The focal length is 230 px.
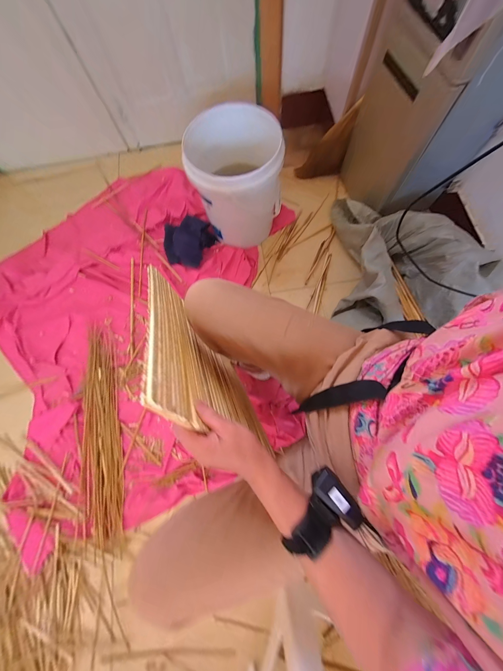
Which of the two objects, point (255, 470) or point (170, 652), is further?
point (170, 652)

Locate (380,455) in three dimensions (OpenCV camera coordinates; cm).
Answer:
(12.9, 11.9, 22.9)

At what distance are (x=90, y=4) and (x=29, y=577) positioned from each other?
1727mm

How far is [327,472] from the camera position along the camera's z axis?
0.962 feet

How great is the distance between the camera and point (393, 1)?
0.488 meters

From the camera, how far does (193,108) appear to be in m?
0.949

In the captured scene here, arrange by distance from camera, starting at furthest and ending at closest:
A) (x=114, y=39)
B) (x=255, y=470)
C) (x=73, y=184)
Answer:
(x=73, y=184), (x=114, y=39), (x=255, y=470)

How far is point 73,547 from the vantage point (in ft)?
2.229

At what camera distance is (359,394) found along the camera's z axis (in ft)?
1.029

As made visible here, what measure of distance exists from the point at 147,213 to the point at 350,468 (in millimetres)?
1111

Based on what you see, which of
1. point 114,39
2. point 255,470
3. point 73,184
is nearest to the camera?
point 255,470

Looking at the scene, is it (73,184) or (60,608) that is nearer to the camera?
(60,608)

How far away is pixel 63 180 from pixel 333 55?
123.2 cm

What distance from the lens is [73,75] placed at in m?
0.833

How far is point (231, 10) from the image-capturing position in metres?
0.715

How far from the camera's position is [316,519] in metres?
0.274

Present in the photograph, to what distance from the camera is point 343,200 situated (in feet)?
2.754

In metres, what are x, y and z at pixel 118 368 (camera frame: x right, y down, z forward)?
(-0.472, 0.116, 0.814)

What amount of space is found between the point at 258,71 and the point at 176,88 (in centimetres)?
32.5

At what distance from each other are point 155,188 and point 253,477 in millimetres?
1143

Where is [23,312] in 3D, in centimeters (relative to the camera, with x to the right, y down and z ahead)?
(-87.7, -9.0, 88.4)

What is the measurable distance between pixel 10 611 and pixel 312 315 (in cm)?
118.5
